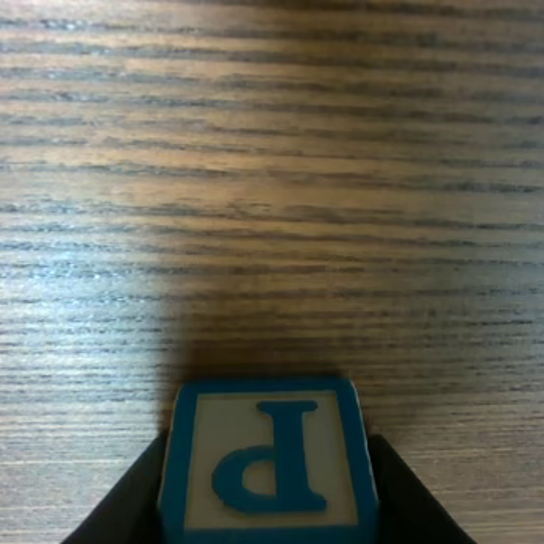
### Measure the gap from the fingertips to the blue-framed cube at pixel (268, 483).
approximately 24 millimetres

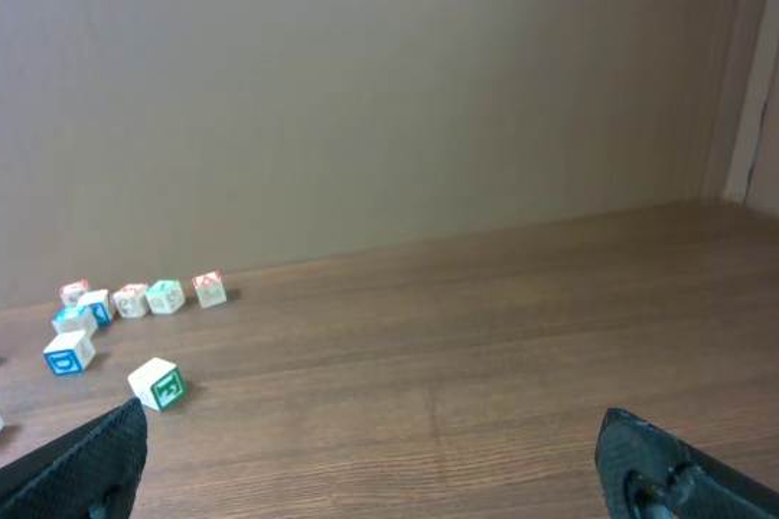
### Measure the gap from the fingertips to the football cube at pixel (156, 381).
approximately 351 millimetres

